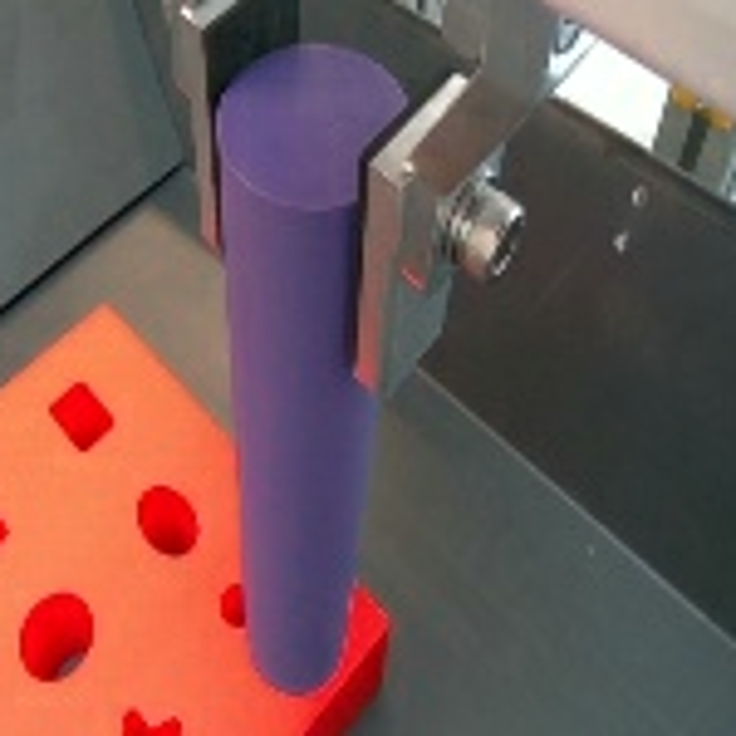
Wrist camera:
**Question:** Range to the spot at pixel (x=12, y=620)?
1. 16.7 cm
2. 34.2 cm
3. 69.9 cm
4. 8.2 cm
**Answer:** 2. 34.2 cm

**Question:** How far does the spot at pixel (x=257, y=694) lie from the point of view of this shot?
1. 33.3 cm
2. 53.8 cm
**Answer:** 1. 33.3 cm

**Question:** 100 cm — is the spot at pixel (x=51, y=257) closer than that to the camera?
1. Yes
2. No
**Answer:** 1. Yes

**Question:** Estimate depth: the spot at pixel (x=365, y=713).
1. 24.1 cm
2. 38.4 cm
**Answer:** 2. 38.4 cm

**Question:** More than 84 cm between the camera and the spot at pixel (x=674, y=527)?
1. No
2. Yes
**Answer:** 1. No

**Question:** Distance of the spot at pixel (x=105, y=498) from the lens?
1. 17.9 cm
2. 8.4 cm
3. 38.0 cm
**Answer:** 3. 38.0 cm

